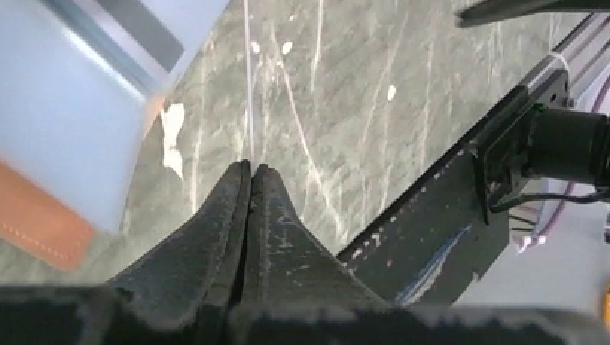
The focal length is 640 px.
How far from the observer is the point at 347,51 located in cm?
36.9

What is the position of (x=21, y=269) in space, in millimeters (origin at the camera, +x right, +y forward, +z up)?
(-104, 237, -36)

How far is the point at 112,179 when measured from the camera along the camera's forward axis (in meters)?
0.230

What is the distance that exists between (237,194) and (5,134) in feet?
0.349

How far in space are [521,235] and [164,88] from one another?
452 mm

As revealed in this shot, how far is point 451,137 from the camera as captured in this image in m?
0.488

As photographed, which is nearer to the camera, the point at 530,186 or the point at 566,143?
the point at 566,143

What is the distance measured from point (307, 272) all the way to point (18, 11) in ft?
0.543

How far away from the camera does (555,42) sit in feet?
2.086

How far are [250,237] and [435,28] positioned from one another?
14.67 inches

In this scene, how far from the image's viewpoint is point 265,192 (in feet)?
0.401

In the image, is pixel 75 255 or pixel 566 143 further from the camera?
pixel 566 143

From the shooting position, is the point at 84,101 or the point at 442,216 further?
the point at 442,216

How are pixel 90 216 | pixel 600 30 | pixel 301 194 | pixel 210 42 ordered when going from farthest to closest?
1. pixel 600 30
2. pixel 301 194
3. pixel 210 42
4. pixel 90 216

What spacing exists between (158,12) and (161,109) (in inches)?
1.77

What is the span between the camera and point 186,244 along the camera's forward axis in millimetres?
97

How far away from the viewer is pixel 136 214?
272 millimetres

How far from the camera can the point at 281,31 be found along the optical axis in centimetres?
32.2

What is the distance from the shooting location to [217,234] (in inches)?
3.95

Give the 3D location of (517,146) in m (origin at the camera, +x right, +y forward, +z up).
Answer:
(0.182, 0.559, 0.023)

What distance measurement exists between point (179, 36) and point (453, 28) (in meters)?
0.265

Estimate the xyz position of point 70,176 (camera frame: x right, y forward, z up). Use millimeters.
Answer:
(-79, 213, -1)

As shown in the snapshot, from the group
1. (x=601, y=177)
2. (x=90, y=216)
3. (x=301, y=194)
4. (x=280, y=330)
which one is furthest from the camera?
(x=601, y=177)
